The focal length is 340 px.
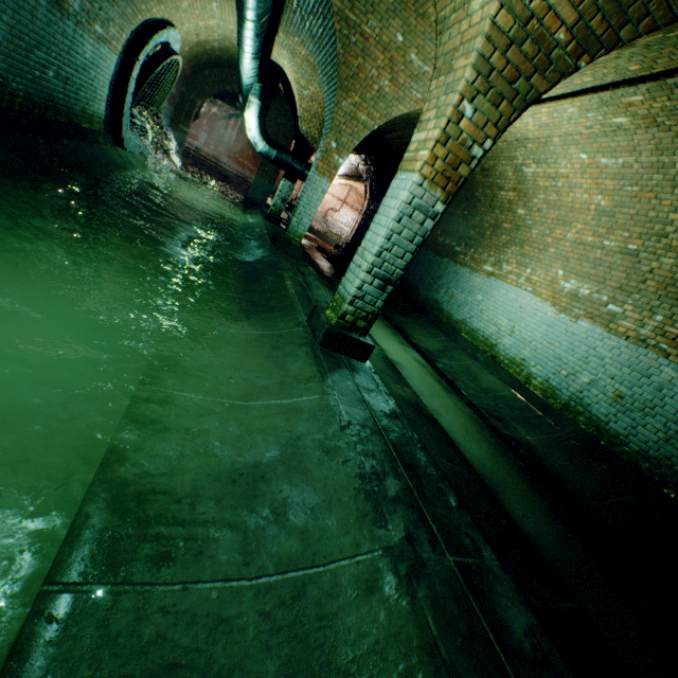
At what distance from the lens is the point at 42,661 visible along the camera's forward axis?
102cm

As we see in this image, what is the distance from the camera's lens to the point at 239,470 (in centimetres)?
194

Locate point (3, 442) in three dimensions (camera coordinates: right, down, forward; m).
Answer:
(-1.61, 0.50, 1.63)

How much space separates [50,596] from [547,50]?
14.4 feet

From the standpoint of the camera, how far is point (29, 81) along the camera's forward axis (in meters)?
5.20

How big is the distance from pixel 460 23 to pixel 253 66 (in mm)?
8369

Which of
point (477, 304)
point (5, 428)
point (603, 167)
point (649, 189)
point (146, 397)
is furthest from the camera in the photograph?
point (477, 304)

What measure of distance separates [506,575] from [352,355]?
2.28 meters

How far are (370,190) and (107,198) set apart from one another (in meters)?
14.1

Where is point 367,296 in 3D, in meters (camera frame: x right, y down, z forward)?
(0.29, -0.45, 3.53)

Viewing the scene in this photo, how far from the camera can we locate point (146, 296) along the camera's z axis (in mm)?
3654

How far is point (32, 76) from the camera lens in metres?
5.22

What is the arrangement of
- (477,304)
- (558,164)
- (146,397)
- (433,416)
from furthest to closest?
(477,304)
(558,164)
(433,416)
(146,397)

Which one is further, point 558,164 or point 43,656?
point 558,164

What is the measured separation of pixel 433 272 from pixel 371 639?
34.8 ft

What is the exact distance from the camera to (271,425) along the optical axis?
2.33 m

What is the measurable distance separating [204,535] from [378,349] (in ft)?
15.3

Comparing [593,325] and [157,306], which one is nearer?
[157,306]

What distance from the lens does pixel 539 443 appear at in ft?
18.2

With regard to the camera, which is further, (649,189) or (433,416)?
(649,189)

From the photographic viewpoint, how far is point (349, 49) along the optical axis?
19.7 feet

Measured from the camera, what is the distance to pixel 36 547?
1.35 meters

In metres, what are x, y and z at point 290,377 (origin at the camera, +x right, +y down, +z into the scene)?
(-0.41, 0.33, 2.89)
